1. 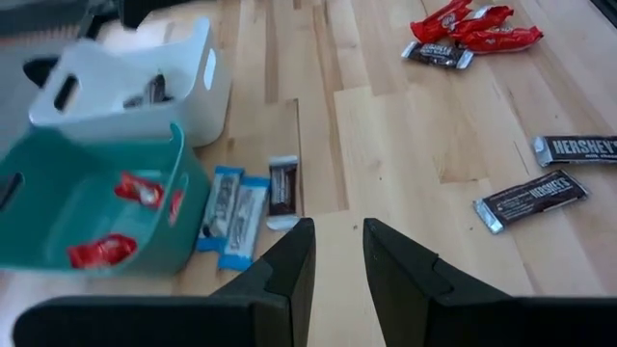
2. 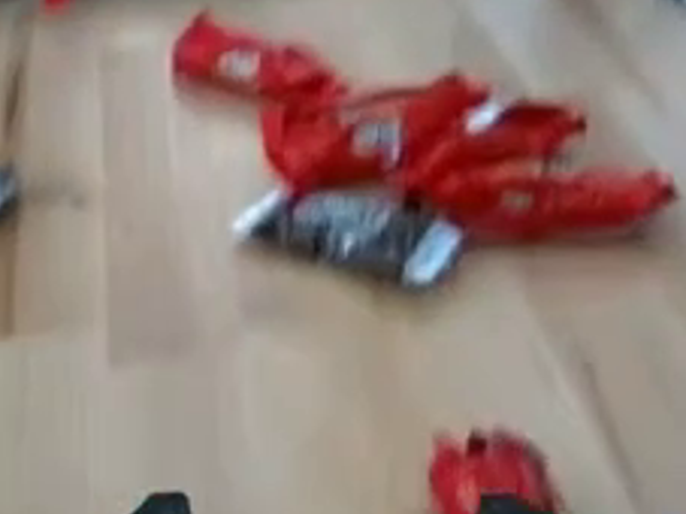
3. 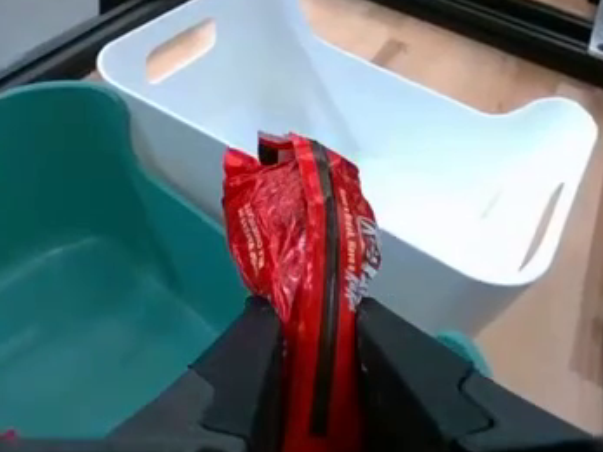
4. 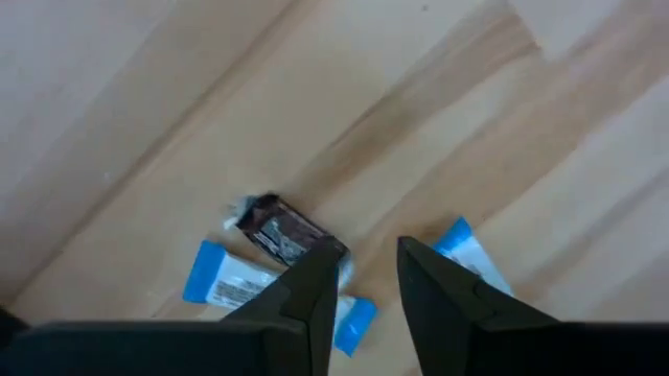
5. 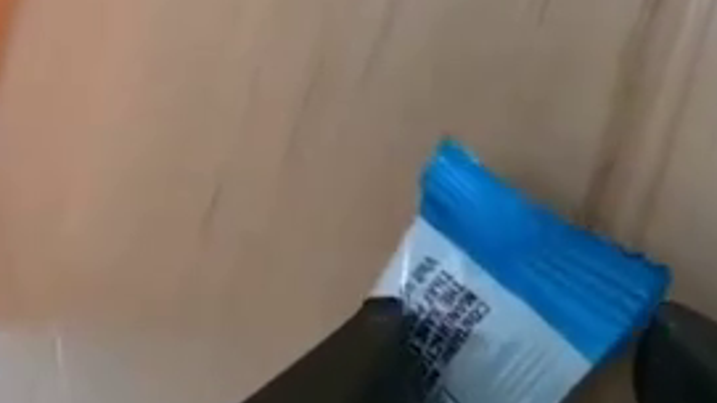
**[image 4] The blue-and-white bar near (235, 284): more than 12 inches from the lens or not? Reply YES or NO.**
NO

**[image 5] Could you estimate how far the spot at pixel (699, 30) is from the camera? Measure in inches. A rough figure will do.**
4

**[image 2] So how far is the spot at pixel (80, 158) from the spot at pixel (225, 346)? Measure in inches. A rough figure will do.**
5

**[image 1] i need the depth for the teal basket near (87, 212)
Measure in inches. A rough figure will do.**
14

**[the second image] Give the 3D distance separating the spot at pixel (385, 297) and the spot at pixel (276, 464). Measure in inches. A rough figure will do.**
3

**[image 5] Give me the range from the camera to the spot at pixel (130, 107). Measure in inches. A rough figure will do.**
5

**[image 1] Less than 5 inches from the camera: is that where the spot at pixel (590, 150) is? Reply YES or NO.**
NO

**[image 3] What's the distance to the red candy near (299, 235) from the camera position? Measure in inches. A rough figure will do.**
4

